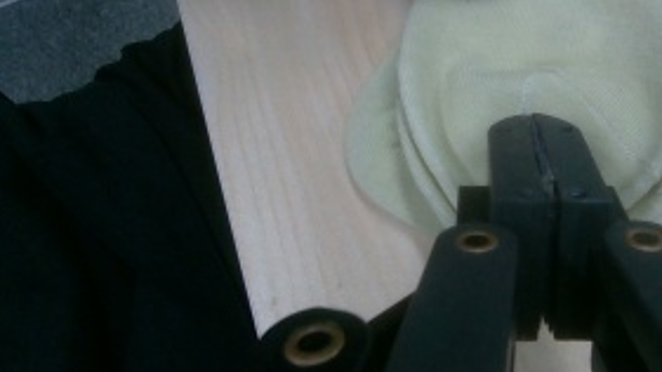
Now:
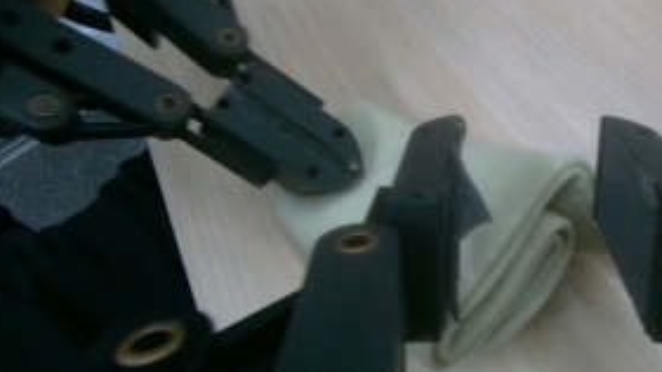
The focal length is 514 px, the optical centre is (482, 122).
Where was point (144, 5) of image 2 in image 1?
moved
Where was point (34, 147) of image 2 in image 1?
[10, 7]
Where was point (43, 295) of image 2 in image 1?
[25, 180]
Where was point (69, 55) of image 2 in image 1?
moved
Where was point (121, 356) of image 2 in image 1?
on the gripper
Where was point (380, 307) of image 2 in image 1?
on the gripper
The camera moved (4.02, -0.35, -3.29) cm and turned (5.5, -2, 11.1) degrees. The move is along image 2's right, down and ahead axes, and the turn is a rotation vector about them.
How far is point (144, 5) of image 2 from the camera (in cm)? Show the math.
Match in image 1: it moved, so can't triangulate
Depth: about 12.7 cm
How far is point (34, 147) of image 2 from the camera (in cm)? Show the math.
Match in image 1: (10, 7)
Lens distortion: small
Without the rotation = (10, 7) rotated by (-5.5, 2, -11.1) degrees = (38, 147)
Parallax in x = 38 - 34 = 4 px, too small to triangulate
Depth: about 108.6 cm
